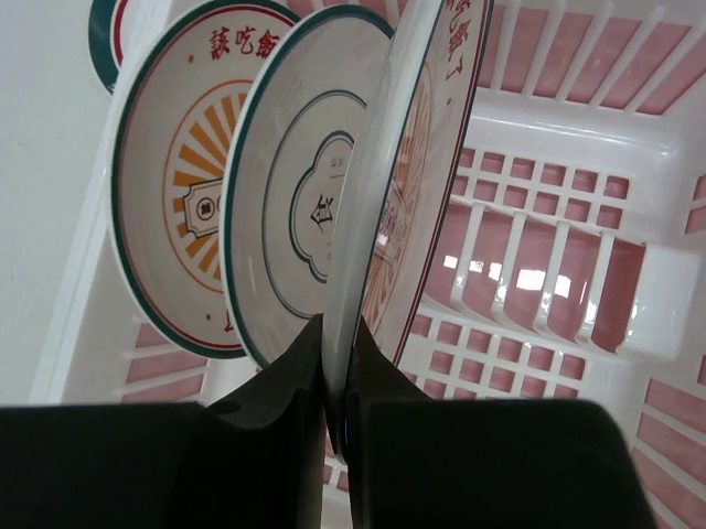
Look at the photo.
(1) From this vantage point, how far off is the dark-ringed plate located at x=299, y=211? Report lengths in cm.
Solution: 20.0cm
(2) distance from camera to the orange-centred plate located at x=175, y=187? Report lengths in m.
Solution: 0.191m
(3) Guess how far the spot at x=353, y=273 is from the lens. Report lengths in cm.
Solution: 10.0cm
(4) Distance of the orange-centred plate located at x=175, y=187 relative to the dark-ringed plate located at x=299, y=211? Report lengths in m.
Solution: 0.055m
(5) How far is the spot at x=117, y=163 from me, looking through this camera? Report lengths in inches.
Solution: 6.0in
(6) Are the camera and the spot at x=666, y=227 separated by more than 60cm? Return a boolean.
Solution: false
